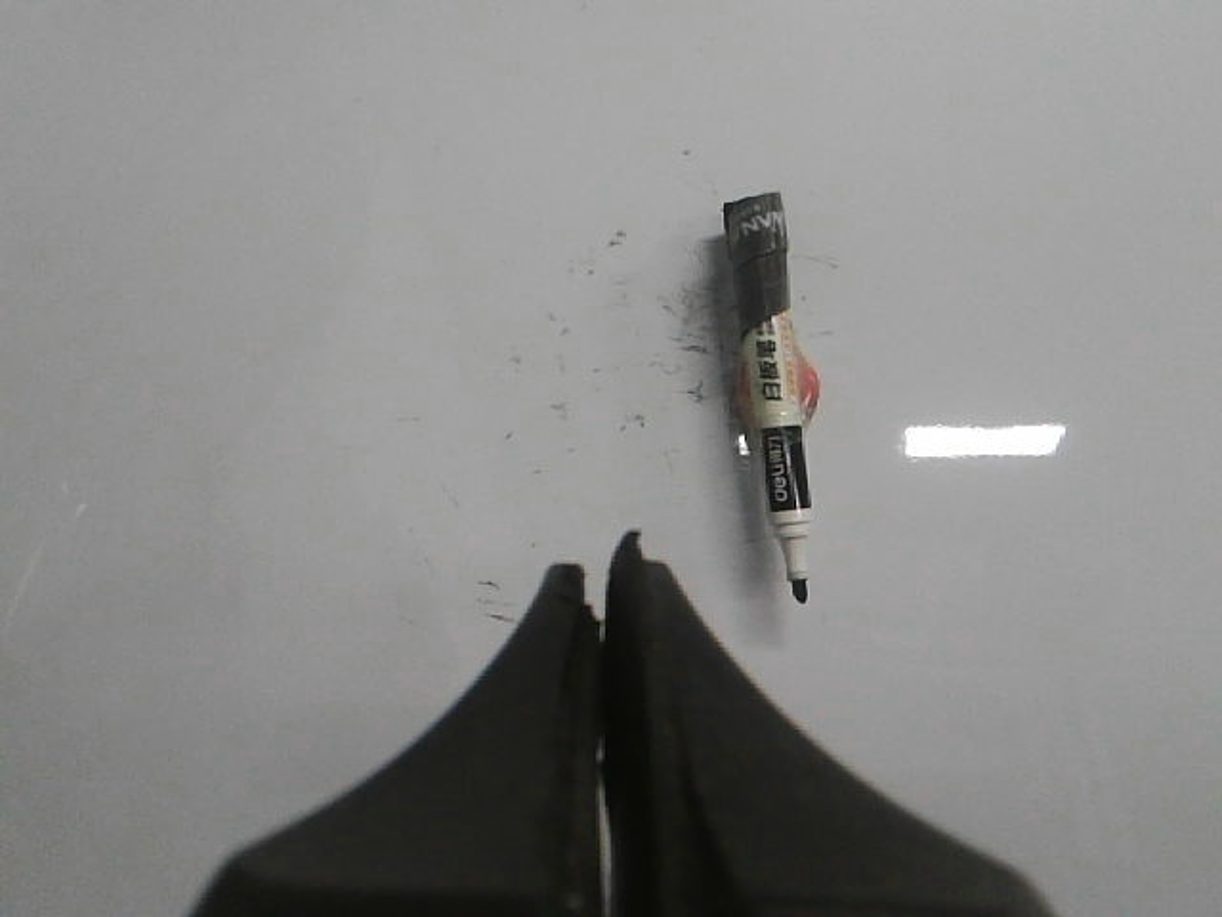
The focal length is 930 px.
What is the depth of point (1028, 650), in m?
0.329
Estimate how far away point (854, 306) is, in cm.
34.3
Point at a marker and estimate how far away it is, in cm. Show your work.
Position in the image: (778, 381)
Endpoints: (762, 196), (796, 599)
Size in pixels = √((796 − 762)² + (599 − 196)²) = 404 px
Physical size ≈ 13.7 cm
Distance from the camera = focal length × physical size ÷ size in pixels = 930 × 13.7 ÷ 404 = 31.5 cm
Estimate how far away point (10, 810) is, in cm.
35.0
